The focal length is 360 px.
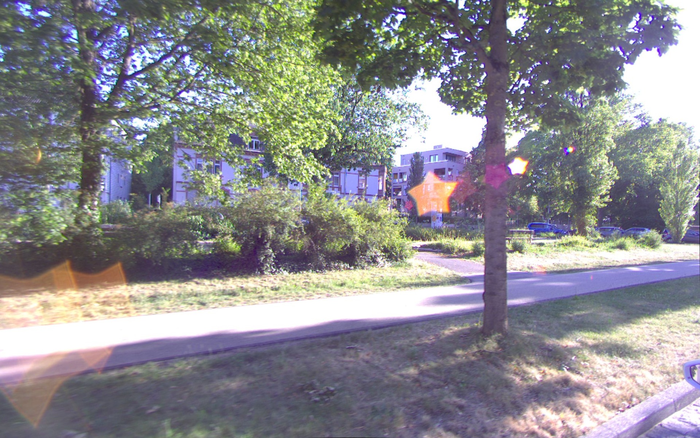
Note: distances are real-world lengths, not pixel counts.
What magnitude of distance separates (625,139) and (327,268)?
54644mm

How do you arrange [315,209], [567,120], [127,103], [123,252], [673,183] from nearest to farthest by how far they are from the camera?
[567,120], [127,103], [123,252], [315,209], [673,183]

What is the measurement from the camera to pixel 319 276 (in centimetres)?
750

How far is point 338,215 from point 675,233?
110ft

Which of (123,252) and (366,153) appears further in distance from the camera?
(366,153)

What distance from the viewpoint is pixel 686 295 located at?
23.9 ft

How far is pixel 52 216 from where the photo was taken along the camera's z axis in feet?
18.1

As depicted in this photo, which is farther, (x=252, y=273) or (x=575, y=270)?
(x=575, y=270)

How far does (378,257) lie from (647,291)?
6075mm

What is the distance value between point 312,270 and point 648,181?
5866 centimetres

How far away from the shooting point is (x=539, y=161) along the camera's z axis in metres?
31.1

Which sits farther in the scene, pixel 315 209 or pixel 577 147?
pixel 577 147

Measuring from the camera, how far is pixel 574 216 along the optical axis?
3128cm

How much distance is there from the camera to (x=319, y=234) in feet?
30.9

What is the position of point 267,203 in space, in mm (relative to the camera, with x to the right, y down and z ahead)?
(-1744, -359, 7382)

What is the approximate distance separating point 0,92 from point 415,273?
11870mm

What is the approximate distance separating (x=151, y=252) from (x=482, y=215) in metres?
6.32

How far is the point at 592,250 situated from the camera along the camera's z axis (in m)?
15.4

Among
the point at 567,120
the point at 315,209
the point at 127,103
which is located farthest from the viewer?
the point at 315,209

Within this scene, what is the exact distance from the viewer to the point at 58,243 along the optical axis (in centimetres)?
743

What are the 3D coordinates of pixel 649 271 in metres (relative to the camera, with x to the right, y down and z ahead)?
(8.48, 1.38, 10.25)

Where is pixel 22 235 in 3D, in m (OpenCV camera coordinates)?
(-6.06, 0.25, 6.58)

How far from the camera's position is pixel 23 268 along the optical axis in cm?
622
